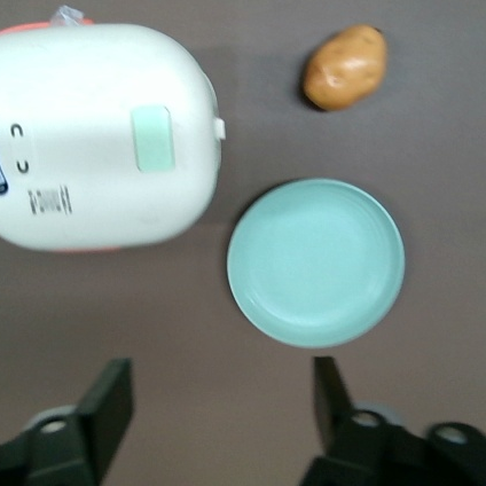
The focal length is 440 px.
Question: If you measured both the pale green round plate near (315, 250) and the brown potato, which would turn out narrower?
A. the brown potato
B. the pale green round plate
Answer: A

Question: For the pale green button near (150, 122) to reach the pale green round plate near (315, 250), which depth direction relative to the camera is needed: farther or closer?
A. farther
B. closer
Answer: A

Question: Determine whether the pale green round plate near (315, 250) is down or up from the brown potato in the image.
A. up
B. down
Answer: B

Question: Which way should someone move the pale green button so it appears centred left-to-right in the photo, with the camera unchanged?
A. right
B. left
Answer: A

Question: What is the camera-frame offset (left/right, up/down, forward/back) of the brown potato near (346, 68) relative to the pale green button near (150, 122)?
A. left 160 millimeters / up 76 millimeters / forward 119 millimeters
B. left 160 millimeters / down 76 millimeters / forward 119 millimeters
C. right 160 millimeters / up 76 millimeters / forward 119 millimeters
D. right 160 millimeters / down 76 millimeters / forward 119 millimeters
Answer: C

Question: right or left: where does the pale green button have to go to get to the pale green round plate near (315, 250)?
A. right
B. left
Answer: A

